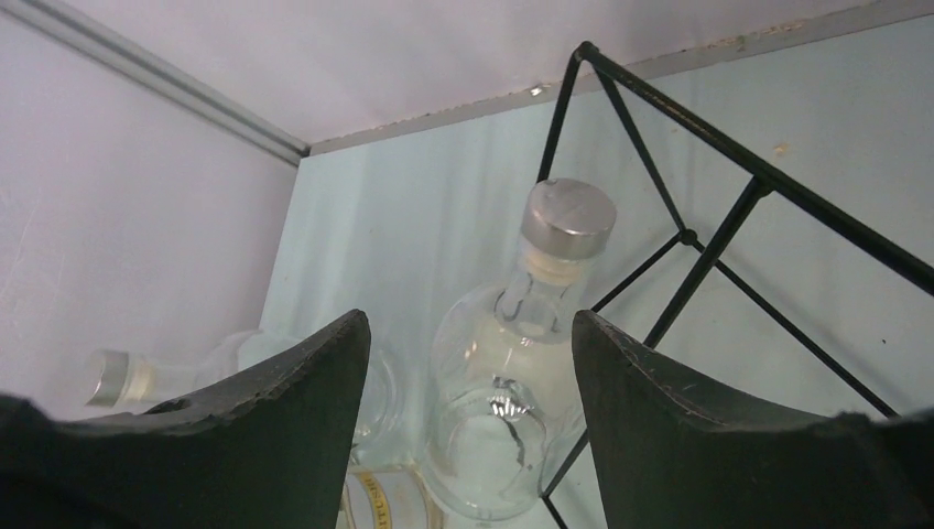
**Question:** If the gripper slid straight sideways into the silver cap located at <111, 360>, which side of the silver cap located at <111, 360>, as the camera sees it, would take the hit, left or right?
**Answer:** Right

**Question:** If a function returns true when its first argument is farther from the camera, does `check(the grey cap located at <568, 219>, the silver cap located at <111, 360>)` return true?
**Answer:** No

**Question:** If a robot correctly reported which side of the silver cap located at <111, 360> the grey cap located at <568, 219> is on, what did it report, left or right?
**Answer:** Right

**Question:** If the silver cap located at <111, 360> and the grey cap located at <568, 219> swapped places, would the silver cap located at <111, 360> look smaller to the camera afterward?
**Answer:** No

